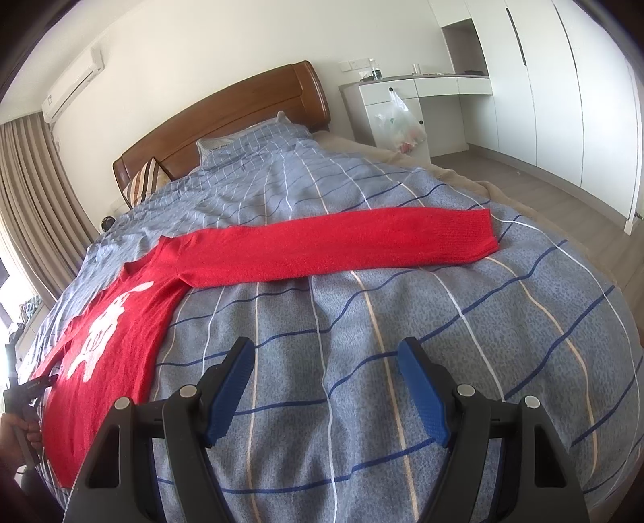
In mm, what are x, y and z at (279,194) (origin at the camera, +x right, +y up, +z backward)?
(-77, 136, -394)

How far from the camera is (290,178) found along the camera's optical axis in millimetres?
434

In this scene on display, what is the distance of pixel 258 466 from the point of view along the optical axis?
0.100 metres

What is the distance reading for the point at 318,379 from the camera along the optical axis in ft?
0.463

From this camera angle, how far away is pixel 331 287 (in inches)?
7.24

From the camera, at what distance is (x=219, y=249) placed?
313mm

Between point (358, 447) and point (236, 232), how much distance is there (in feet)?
1.048

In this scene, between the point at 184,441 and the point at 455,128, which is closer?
the point at 184,441

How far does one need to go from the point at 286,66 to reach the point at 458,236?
1.870m

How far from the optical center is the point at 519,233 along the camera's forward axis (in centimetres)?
14.5

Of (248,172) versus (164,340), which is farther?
(248,172)

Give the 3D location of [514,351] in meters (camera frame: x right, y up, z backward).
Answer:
(0.092, -0.036, -0.090)

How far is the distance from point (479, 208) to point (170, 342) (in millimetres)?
315

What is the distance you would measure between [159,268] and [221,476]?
13.74 inches

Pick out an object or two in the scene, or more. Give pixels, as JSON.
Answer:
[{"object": "wall-mounted air conditioner", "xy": [75, 85]}]

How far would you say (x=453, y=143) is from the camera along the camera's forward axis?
187.2 centimetres

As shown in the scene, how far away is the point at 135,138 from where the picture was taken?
1.330 m

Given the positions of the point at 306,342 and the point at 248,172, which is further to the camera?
the point at 248,172
